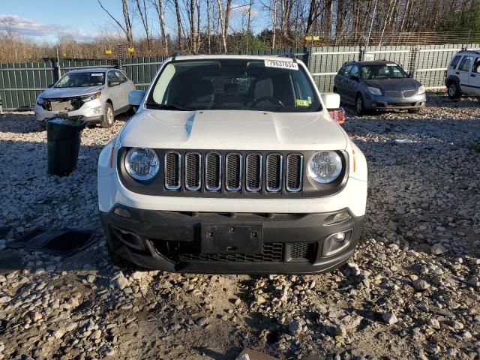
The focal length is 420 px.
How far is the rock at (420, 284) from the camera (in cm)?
339.6
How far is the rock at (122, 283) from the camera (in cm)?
336.1
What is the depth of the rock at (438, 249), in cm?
404.3
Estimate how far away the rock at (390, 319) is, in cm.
293.8
